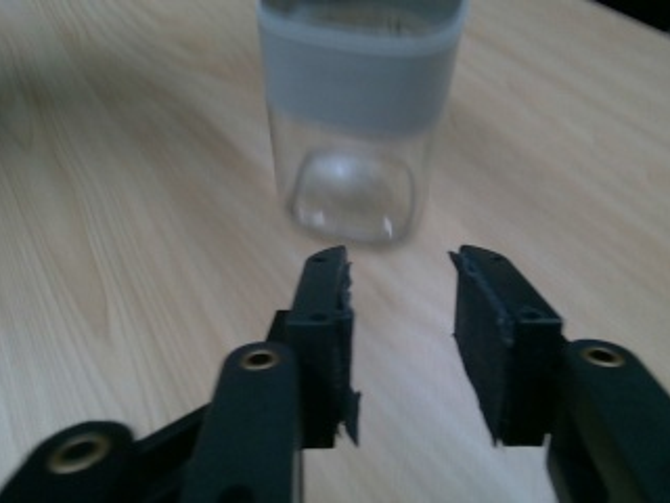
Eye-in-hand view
- Does the spot at pixel <53, 193> lie farther from the camera than the spot at pixel <551, 355>? True or false?
- True
- What's the distance to the spot at pixel <116, 95> from the camera position?
- About 30.5 cm from the camera.
- which is deeper the spot at pixel <432, 382> or the spot at pixel <302, 330>
- Probably the spot at pixel <432, 382>.
- Which of the spot at pixel <365, 424> and the spot at pixel <572, 204> is at the front, depth-wise?
- the spot at pixel <365, 424>
- Next, the distance between the spot at pixel <53, 193> and the spot at pixel <432, 382>.
- Looks like 21.6 cm.
